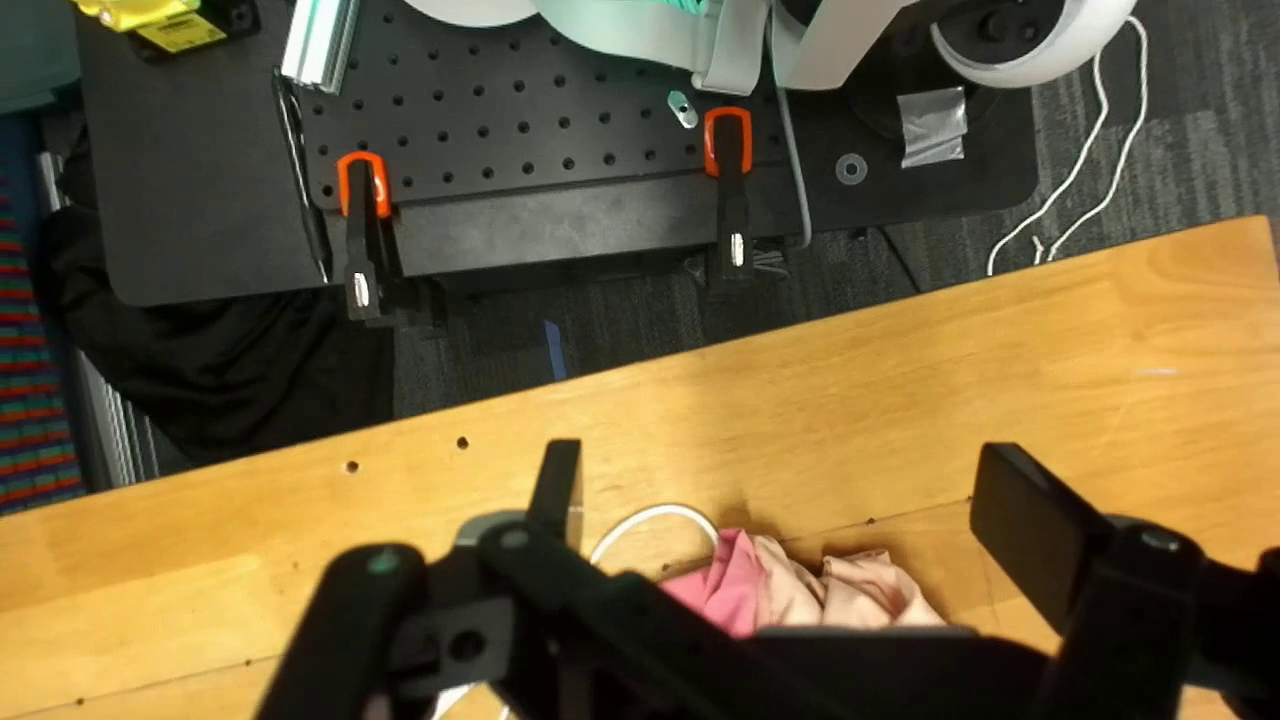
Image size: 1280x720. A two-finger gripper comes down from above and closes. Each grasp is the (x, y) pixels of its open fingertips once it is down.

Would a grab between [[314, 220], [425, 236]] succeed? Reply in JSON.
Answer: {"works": true}

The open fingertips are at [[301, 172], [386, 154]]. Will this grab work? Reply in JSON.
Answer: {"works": false, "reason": "off_balance"}

